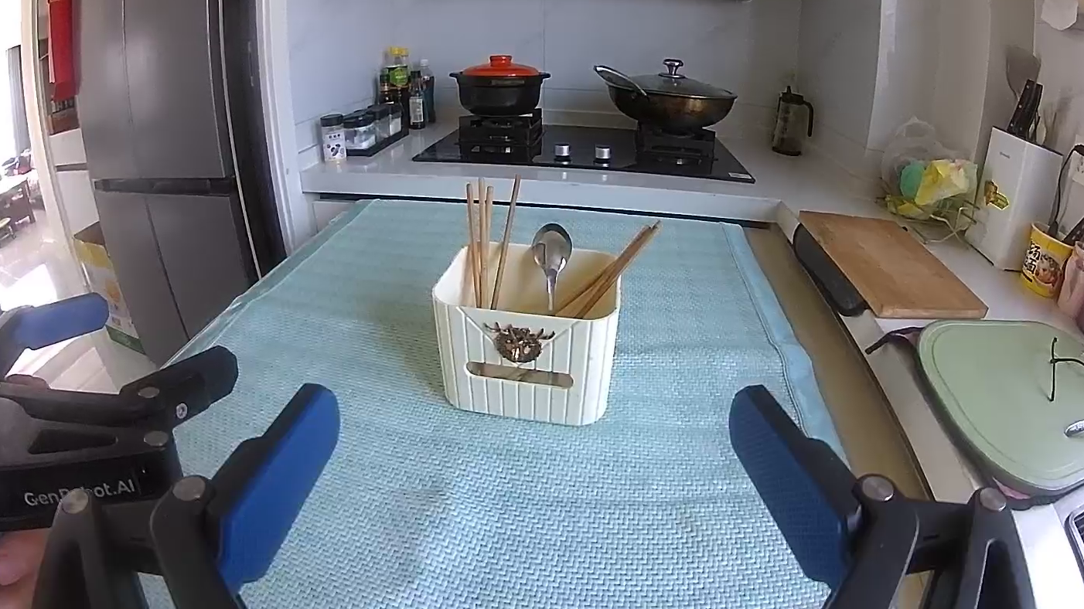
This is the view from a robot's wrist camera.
the wooden cutting board at (902, 281) is the destination; in depth from the camera, the red-lidded pot at (499, 86) goes closer
Toward the metal spoon at (550, 246), the wooden cutting board at (902, 281) needs a camera-frame move of 480 mm left, 48 mm up and 9 mm back.
For the wooden cutting board at (902, 281) to get to the red-lidded pot at (499, 86), it must be dragged across the image to the left.
Sliding the wooden cutting board at (902, 281) over to the red-lidded pot at (499, 86) would move it in the image in this vertical direction: up.
